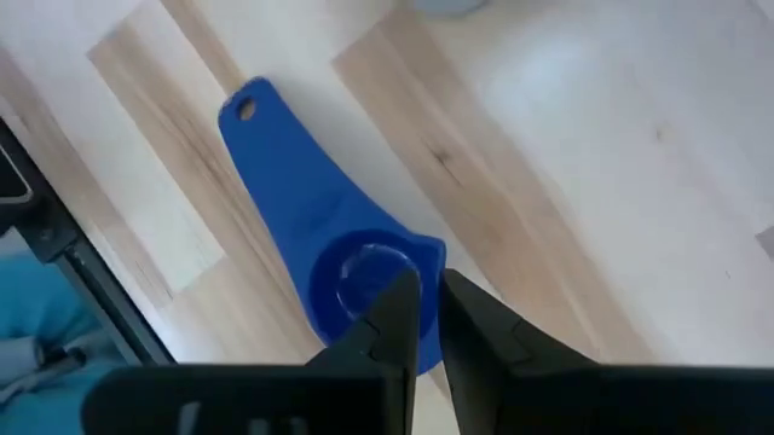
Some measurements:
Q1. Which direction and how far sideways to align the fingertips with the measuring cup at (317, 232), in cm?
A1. Probably 3.9 cm to the left.

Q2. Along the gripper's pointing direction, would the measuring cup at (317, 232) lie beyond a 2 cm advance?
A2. Yes

